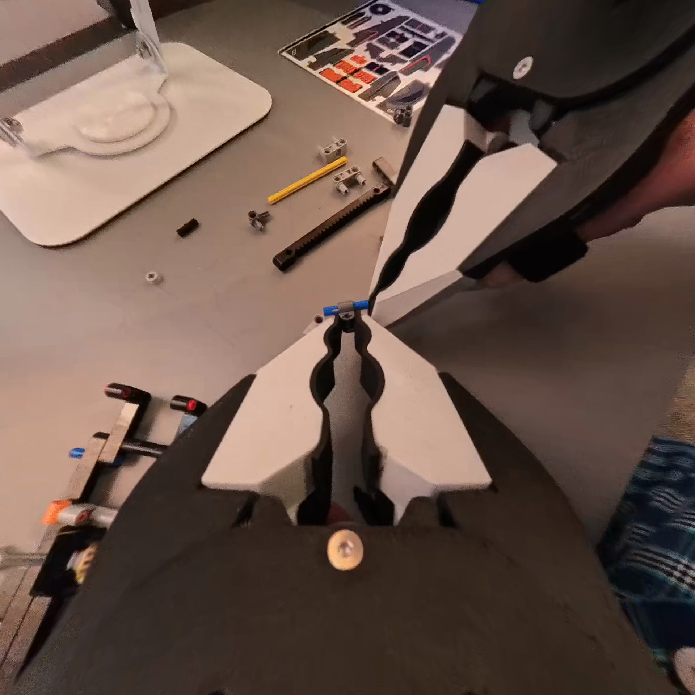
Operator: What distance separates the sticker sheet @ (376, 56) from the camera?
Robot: It's roughly 28.8cm from the lens.
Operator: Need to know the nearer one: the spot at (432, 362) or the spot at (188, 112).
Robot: The nearer one is the spot at (432, 362).
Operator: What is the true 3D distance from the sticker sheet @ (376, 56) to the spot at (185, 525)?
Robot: approx 40.1cm
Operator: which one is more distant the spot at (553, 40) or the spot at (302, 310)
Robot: The spot at (302, 310) is the farther one.
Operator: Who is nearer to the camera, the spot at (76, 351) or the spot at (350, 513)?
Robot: Closer: the spot at (350, 513)
